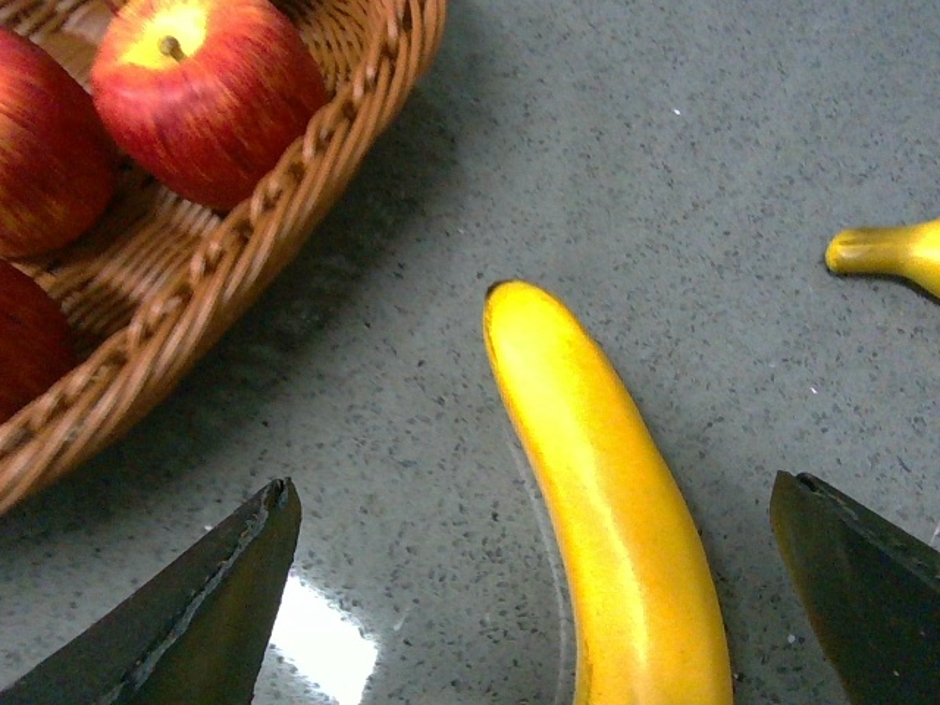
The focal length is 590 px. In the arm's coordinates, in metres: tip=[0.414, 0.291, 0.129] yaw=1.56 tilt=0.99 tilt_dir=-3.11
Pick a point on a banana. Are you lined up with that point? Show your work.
Banana: at (602, 486)
Spot straight below the gripper: (514, 565)
Error right in the image ≈ 0.024 m
Error up in the image ≈ 0.015 m
Image right, in the arm's axes = (cos(yaw), sin(yaw)) = (cos(1.56), sin(1.56)) = (0.011, 1.000)
Image up, in the arm's axes = (-sin(yaw), cos(yaw)) = (-1.000, 0.011)
Move = error right * image right + error up * image up = 0.024 * (0.011, 1.000) + 0.015 * (-1.000, 0.011) = (-0.015, 0.024) m
Target = tip + move = (0.414, 0.291) + (-0.015, 0.024) = (0.399, 0.315) m
Distance to move = sqrt((-0.015)^2 + 0.024^2) = 0.028 m
Lined up (within 0.02 m)? 0.028 >= 0.02, so no
